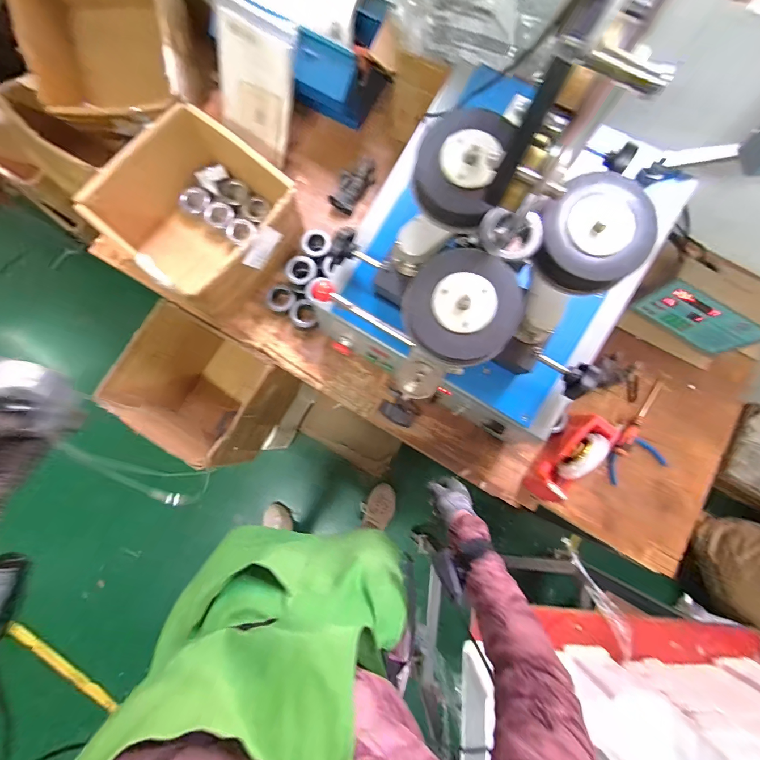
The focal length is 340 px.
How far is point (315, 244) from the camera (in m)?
0.792
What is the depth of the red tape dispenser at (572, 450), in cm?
72.3
